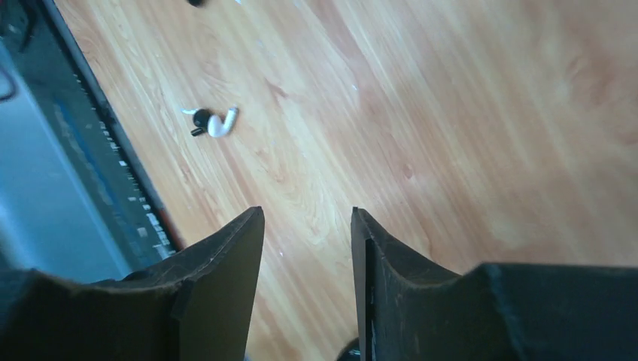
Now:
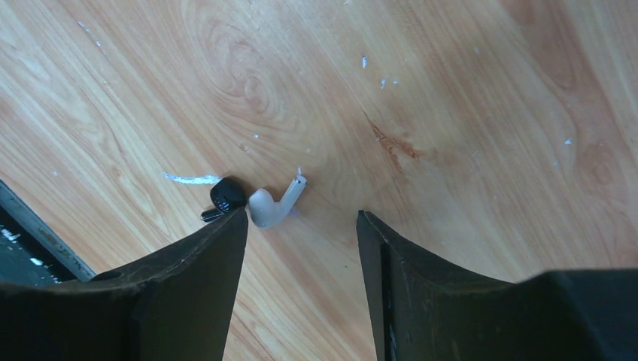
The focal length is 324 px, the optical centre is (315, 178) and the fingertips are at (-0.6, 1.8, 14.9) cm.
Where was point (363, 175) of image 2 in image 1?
[262, 108]
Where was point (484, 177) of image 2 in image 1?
[318, 110]
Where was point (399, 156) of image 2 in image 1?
[277, 96]
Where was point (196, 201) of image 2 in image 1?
[191, 124]
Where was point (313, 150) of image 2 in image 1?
[239, 93]
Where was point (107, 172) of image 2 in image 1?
[155, 107]
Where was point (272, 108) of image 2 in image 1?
[222, 69]
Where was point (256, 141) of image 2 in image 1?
[216, 87]
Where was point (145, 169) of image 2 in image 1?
[171, 105]
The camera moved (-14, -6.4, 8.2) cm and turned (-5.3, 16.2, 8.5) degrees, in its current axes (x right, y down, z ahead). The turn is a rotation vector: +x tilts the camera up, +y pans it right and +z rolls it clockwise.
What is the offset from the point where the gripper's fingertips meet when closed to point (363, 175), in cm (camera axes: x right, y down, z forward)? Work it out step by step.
In image 1: (262, 108)
Lens distortion: small
Without the rotation = (262, 108) rotated by (5.3, -16.2, -8.5) degrees = (144, 84)
Shift in x = 144 − 363 = -219 px
Pixels from centre = 144 − 315 = -171 px
Depth = (focal length × move right − pixels from centre × move ahead) ÷ shift = (324 × (-14) − (-171) × 8.2) ÷ (-219) = (-4536 − (-1402.2)) ÷ (-219) = -3133.8 ÷ (-219) = 14.3 cm
Right of the camera = (x − centre x) × depth ÷ focal length = (363 − 315) × 14.3 ÷ 324 = 2.1 cm
Down from the camera = (y − centre y) × depth ÷ focal length = (175 − 178) × 14.3 ÷ 324 = -0.1 cm
Offset = (right, down, depth) − fingertips = (2.1, -0.1, 14.3) − (-0.6, 1.8, 14.9) = (2.7, -1.9, -0.6) cm
Between the fingers? maybe
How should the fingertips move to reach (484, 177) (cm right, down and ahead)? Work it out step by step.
In image 1: (318, 110)
Lens distortion: small
Without the rotation = (318, 110) rotated by (5.3, -16.2, -8.5) degrees = (210, 82)
Shift in x = 210 − 484 = -274 px
Pixels from centre = 210 − 315 = -105 px
Depth = (focal length × move right − pixels from centre × move ahead) ÷ shift = (324 × (-14) − (-105) × 8.2) ÷ (-274) = (-4536 − (-861)) ÷ (-274) = -3675 ÷ (-274) = 13.4 cm
Right of the camera = (x − centre x) × depth ÷ focal length = (484 − 315) × 13.4 ÷ 324 = 7.0 cm
Down from the camera = (y − centre y) × depth ÷ focal length = (177 − 178) × 13.4 ÷ 324 = 0.0 cm
Offset = (right, down, depth) − fingertips = (7.0, 0.0, 13.4) − (-0.6, 1.8, 14.9) = (7.6, -1.8, -1.5) cm
Between the fingers? no
